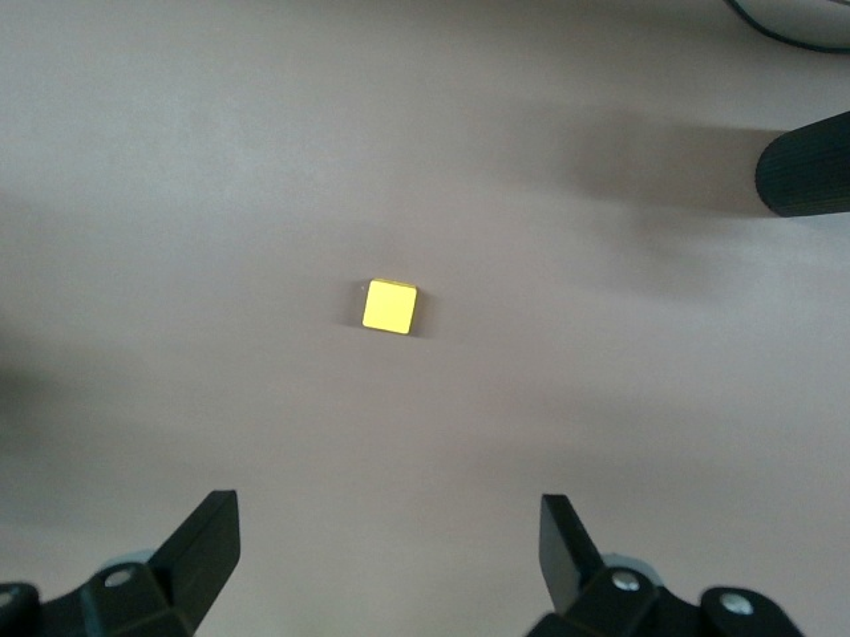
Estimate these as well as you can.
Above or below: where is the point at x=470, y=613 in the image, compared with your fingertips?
below
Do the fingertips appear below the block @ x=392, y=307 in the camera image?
yes
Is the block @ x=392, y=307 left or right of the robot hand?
left
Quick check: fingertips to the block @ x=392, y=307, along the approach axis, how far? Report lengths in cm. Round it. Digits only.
40
